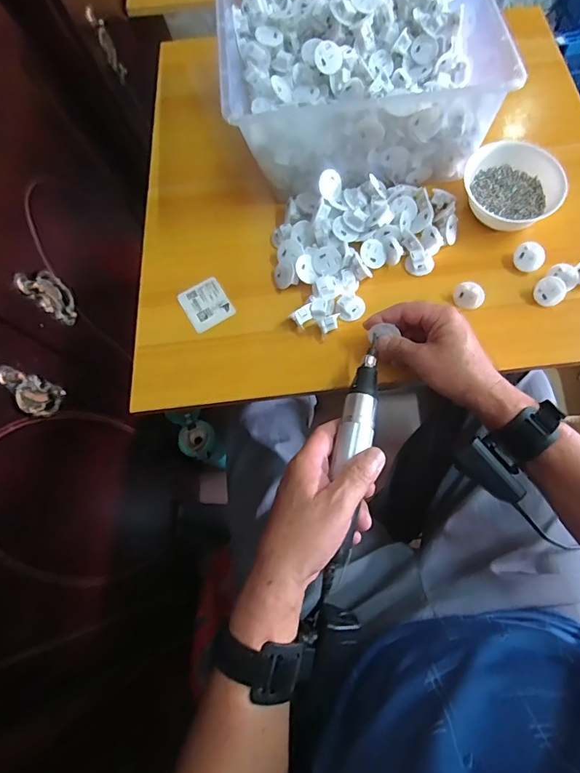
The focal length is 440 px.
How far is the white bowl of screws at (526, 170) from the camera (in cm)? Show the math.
Edges: (463, 186), (568, 186)
True size ≈ 12.5 cm
Size in pixels = 568 - 463 = 105 px
Distance from the camera = focal length * true size / size in pixels = 440 * 12.5 / 105 = 52.4 cm
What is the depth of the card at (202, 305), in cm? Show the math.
Edges: (195, 285), (217, 325)
True size ≈ 5.4 cm
Size in pixels = sqrt((217 - 195)^2 + (325 - 285)^2) = 46 px
Distance from the camera = focal length * true size / size in pixels = 440 * 5.4 / 46 = 51.7 cm
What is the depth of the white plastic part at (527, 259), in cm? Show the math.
Edges: (512, 257), (546, 257)
True size ≈ 4.0 cm
Size in pixels = 546 - 512 = 34 px
Distance from the camera = focal length * true size / size in pixels = 440 * 4.0 / 34 = 51.8 cm
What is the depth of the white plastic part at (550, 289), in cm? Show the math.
Edges: (532, 291), (567, 291)
True size ≈ 3.9 cm
Size in pixels = 567 - 532 = 35 px
Distance from the camera = focal length * true size / size in pixels = 440 * 3.9 / 35 = 49.0 cm
